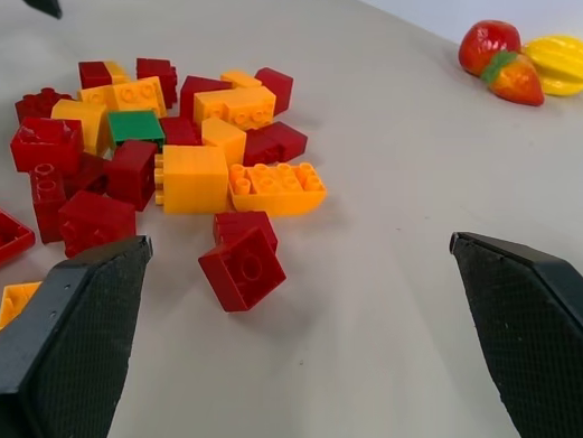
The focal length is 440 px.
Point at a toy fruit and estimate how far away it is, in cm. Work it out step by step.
Location: (526, 61)
Opposite edges: (492, 57), (540, 105)
Apparent size = √((540 − 492)² + (105 − 57)²) = 68 px
Real size ≈ 7.9 cm
Distance from the camera = focal length × real size / apparent size = 440 × 7.9 / 68 = 51.1 cm
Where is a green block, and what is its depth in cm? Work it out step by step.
Location: (134, 124)
Opposite edges: (109, 129), (162, 129)
Apparent size = 162 − 109 = 53 px
Real size ≈ 3.3 cm
Distance from the camera = focal length × real size / apparent size = 440 × 3.3 / 53 = 27.4 cm
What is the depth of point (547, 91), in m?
0.56
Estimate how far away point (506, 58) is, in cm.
51.4
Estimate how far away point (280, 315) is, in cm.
22.1
